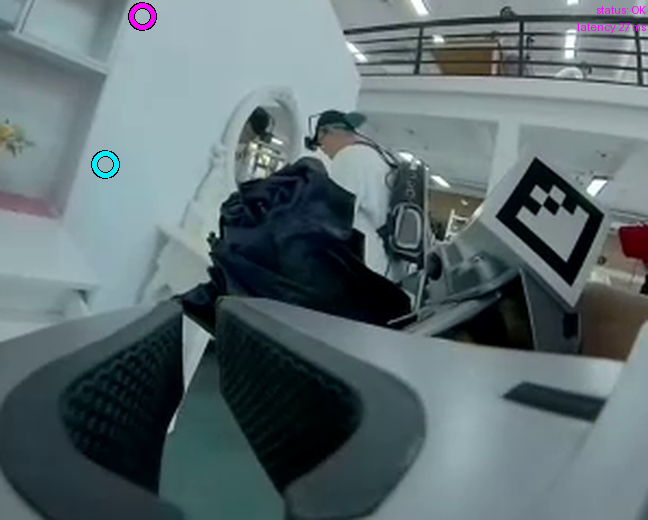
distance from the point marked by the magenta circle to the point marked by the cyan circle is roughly 61.1 cm
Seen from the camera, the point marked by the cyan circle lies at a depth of 99.4 cm.
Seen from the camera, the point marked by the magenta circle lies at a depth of 85.0 cm.
